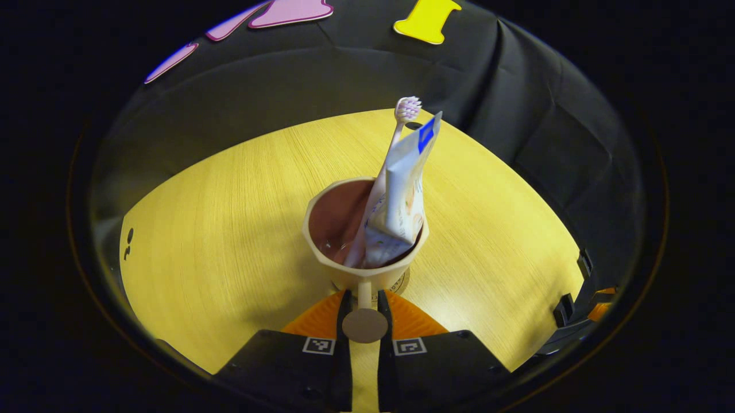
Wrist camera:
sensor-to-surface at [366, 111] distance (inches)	17
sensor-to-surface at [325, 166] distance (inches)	12
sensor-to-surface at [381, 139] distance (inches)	14
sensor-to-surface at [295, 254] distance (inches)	8
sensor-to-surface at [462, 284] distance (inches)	7
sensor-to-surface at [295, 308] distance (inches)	6
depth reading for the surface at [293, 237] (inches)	9
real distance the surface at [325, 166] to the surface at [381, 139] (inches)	6
